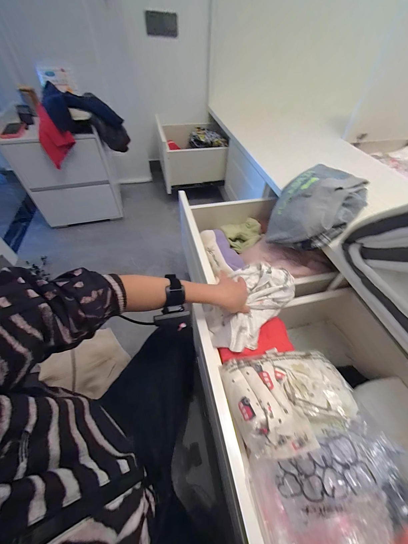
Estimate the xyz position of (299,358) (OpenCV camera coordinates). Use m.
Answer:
(0.203, 0.184, 0.451)

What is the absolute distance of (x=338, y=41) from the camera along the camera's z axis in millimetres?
1028

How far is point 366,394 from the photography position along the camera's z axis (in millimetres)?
517

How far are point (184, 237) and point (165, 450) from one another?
778 millimetres

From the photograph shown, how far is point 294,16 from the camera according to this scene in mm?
932

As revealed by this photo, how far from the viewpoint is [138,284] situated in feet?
1.219

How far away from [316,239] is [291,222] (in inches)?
3.40

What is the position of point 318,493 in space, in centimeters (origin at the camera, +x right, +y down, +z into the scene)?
(17.7, 34.3, 32.8)

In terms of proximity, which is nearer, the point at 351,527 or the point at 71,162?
the point at 351,527

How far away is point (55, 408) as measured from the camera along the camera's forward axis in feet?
0.712

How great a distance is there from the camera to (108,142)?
98.8 centimetres

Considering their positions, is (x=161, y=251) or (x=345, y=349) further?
(x=161, y=251)

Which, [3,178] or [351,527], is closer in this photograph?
[351,527]

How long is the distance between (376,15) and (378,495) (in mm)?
1619

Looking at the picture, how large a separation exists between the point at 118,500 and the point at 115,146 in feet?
3.962

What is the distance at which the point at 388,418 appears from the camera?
0.479 metres

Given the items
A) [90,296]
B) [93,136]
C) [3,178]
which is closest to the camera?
[90,296]

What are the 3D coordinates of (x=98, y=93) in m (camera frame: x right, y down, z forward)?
(-0.577, -0.971, 1.157)

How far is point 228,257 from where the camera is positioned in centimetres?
73.0

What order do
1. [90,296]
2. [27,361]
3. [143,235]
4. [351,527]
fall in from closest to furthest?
[27,361], [90,296], [351,527], [143,235]

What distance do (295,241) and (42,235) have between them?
1.310m

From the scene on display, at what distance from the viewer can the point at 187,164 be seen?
1225mm

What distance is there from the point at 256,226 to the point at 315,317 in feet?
1.413
